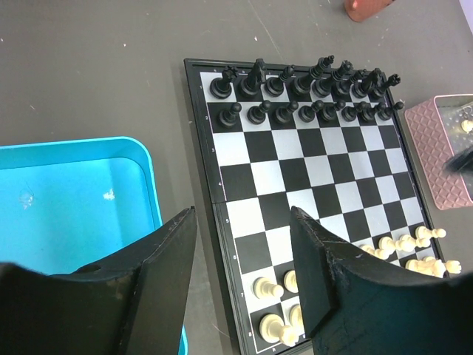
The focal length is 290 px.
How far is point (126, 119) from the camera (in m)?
0.286
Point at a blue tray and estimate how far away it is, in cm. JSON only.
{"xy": [79, 199], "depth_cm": 25.0}
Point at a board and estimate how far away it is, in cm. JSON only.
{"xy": [338, 169], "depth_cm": 35.4}
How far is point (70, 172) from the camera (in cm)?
25.2
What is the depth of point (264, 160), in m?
0.315
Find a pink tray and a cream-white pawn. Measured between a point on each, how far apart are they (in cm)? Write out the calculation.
Pink tray: pixel (434, 121), depth ≈ 43.0 cm
Cream-white pawn: pixel (264, 288), depth ≈ 26.6 cm
Difference across the image ≈ 32.8 cm
Depth difference = 43.0 - 26.6 = 16.4 cm
Distance = √(difference across the image² + depth difference²) = √(32.8² + 16.4²) = 36.7 cm
